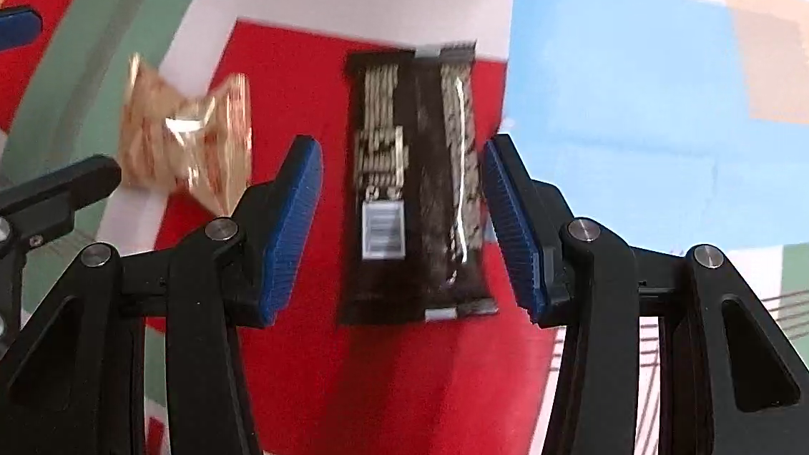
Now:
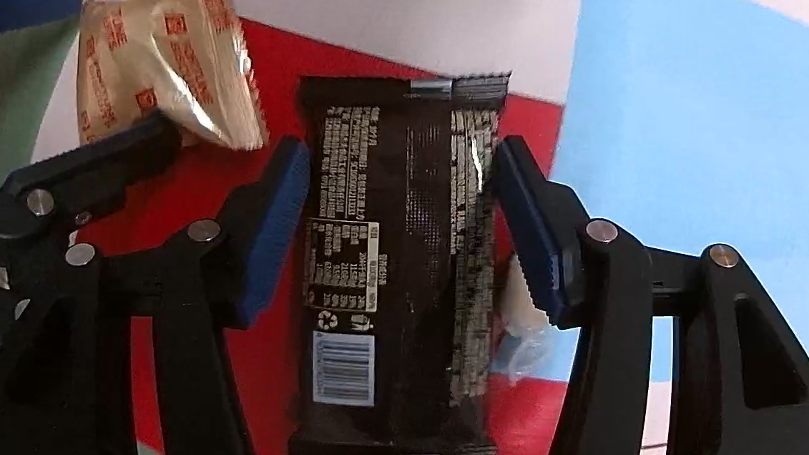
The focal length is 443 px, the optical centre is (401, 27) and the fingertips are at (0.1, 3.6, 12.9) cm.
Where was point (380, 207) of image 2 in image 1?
[401, 120]
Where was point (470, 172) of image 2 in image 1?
[455, 96]
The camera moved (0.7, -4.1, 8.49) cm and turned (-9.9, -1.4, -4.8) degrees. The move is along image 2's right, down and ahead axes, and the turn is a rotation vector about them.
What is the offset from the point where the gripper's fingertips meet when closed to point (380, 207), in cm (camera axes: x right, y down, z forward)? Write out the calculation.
In image 1: (401, 120)
Lens distortion: small
With the camera's turn undone = (401, 120) rotated by (9.9, 1.4, 4.8) degrees = (407, 42)
Parallax in y = 42 - 207 = -165 px
Pixels from centre = 42 - 27 = 15 px
Depth = (focal length · move down - pixels from centre · move ahead) / parallax = (443 · (-4.1) - 15 · 8.49) / (-165) = (-1816.3 - 127.35) / (-165) = -1943.65 / (-165) = 11.8 cm
Right of the camera ≈ -0.6 cm
Down from the camera ≈ 5.1 cm
From the fingertips = (right, down, depth) - fingertips = (-0.6, 5.1, 11.8) - (0.1, 3.6, 12.9) = (-0.7, 1.5, -1.1) cm
Between the fingers? maybe
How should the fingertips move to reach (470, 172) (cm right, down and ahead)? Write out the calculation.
In image 1: (455, 96)
Lens distortion: small
With the camera's turn undone = (455, 96) rotated by (9.9, 1.4, 4.8) degrees = (463, 24)
Parallax in y = 24 - 172 = -148 px
Pixels from centre = 24 - 27 = -3 px
Depth = (focal length · move down - pixels from centre · move ahead) / parallax = (443 · (-4.1) - (-3) · 8.49) / (-148) = (-1816.3 - (-25.47)) / (-148) = -1790.83 / (-148) = 12.1 cm
Right of the camera ≈ 2.0 cm
Down from the camera ≈ 4.1 cm
From the fingertips = (right, down, depth) - fingertips = (2.0, 4.1, 12.1) - (0.1, 3.6, 12.9) = (1.9, 0.5, -0.8) cm
Between the fingers? yes
